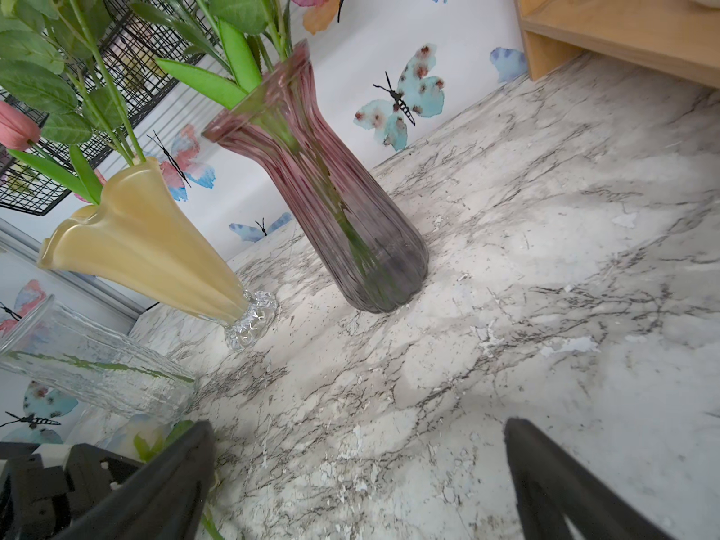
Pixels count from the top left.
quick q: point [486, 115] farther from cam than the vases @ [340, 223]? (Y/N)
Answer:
Y
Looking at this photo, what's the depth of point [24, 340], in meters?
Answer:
Looking through the camera, point [24, 340] is about 0.283m away.
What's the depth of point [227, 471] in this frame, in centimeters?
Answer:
From where the picture was taken, point [227, 471] is about 30.1cm away.
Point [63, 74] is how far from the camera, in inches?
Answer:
The distance between the lens and point [63, 74] is 10.9in.
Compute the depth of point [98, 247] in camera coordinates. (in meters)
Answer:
The z-distance from the camera to point [98, 247] is 0.277m.
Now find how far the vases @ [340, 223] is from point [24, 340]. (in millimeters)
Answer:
Measured point to point, point [24, 340] and the vases @ [340, 223] are 324mm apart.
